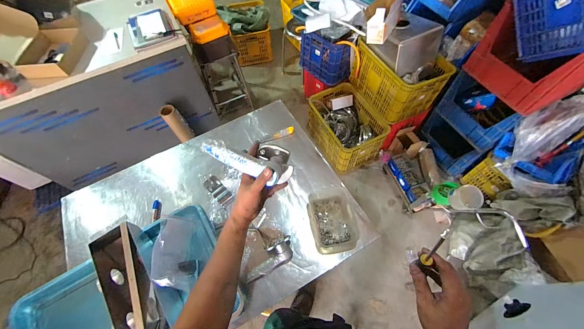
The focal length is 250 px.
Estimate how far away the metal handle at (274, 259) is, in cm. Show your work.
Opposite edges: (244, 282), (292, 249)
Real size: about 18.8 cm
Apparent size = sqrt((292 - 244)^2 + (282 - 249)^2) = 58 px
Distance = focal length * real size / apparent size = 250 * 18.8 / 58 = 81.0 cm
